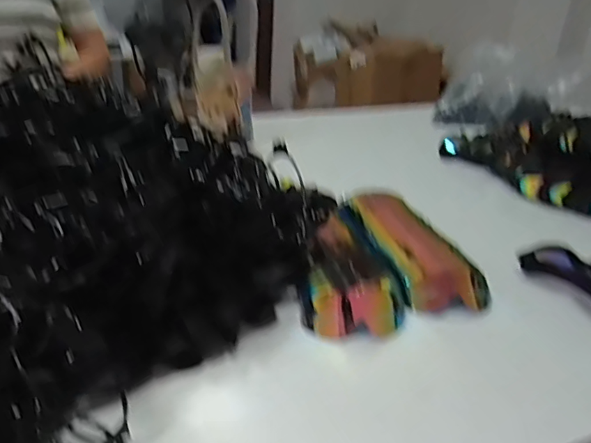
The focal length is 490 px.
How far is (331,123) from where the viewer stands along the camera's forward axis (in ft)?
5.652

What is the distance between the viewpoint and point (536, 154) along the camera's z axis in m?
1.033

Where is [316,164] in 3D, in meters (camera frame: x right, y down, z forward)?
(0.078, -0.213, 1.802)

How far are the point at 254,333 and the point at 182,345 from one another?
0.294ft

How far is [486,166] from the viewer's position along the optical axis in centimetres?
107.2

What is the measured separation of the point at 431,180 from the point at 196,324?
33.37 inches

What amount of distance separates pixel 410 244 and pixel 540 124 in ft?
2.171

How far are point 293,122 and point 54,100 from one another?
3.988 ft

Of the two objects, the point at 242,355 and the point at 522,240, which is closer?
the point at 242,355

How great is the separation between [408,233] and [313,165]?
1.101 m

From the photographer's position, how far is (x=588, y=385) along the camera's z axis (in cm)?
115.8

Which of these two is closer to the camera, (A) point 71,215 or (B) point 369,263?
(A) point 71,215

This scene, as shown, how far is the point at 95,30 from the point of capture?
1260 mm

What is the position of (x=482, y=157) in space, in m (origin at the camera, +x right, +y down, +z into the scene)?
(0.419, -0.145, 1.100)

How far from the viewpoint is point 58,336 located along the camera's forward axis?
1.488ft

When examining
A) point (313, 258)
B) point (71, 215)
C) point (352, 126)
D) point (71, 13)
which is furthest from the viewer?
point (352, 126)

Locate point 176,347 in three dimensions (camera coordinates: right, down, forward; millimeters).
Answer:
(-125, 133, 506)

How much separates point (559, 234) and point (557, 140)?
26.2 centimetres

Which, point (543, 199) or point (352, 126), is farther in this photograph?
point (352, 126)

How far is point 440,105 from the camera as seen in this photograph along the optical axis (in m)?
1.505

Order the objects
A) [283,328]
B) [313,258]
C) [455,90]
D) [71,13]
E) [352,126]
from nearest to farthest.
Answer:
[283,328]
[313,258]
[71,13]
[455,90]
[352,126]

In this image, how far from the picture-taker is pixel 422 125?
1.531m

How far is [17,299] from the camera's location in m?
0.444
